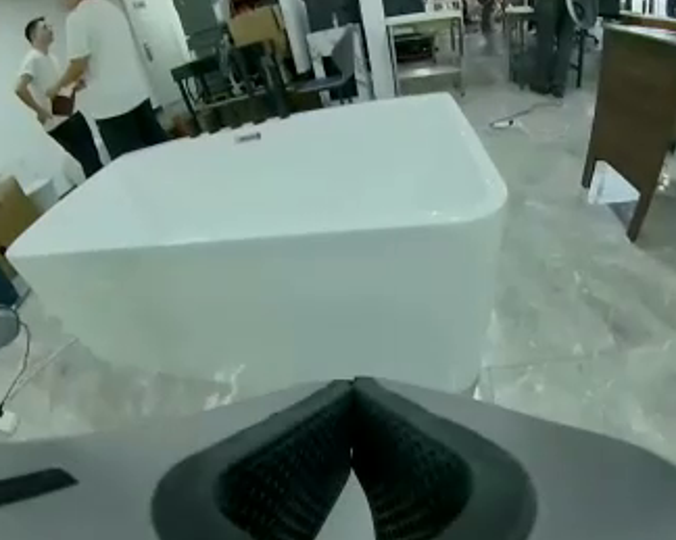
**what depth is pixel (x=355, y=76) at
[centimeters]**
Its depth is about 244.8 centimeters.

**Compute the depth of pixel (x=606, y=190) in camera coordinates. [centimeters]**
119.9 centimeters or so.

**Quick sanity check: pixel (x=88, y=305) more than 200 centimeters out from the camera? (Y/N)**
N

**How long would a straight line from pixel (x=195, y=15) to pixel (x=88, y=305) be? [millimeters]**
Around 3478 millimeters.

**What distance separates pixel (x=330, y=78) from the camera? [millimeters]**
2262 millimeters.

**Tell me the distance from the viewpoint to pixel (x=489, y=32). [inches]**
Roughly 139.9 inches from the viewpoint.

